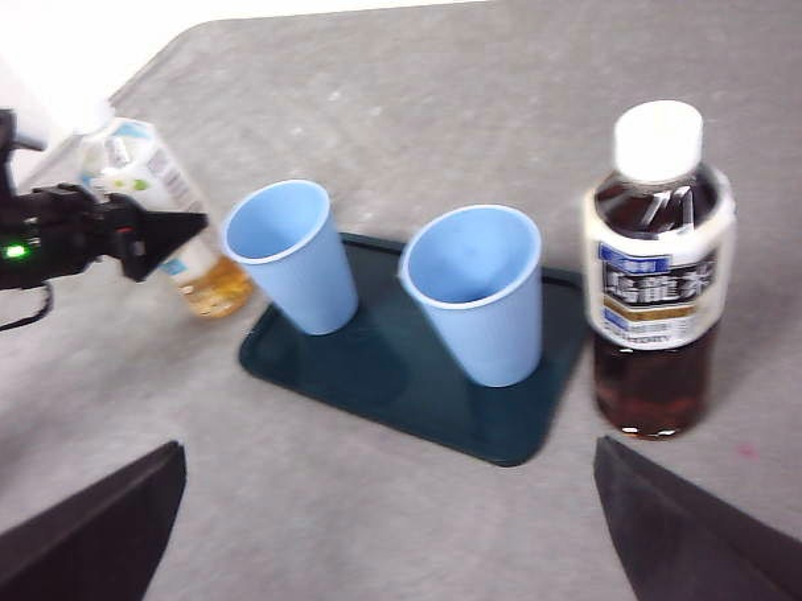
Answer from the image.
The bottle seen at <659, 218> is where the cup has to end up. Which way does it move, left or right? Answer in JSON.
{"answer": "right"}
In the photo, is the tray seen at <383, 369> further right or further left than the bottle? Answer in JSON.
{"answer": "left"}
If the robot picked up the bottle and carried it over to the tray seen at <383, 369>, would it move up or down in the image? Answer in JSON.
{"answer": "down"}
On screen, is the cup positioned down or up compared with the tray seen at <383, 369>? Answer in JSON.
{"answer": "up"}
